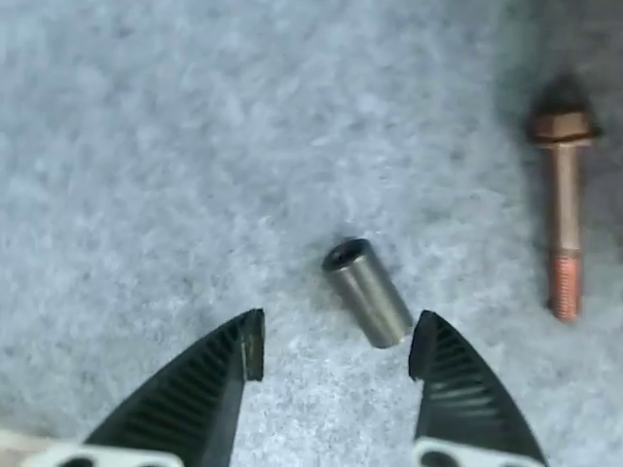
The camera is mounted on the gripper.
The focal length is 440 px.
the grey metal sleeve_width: 1.7 centimeters.
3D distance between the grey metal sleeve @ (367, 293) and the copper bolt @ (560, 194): 7.5 centimeters.
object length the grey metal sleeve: 4.0 centimeters.
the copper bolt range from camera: 15.4 centimeters.
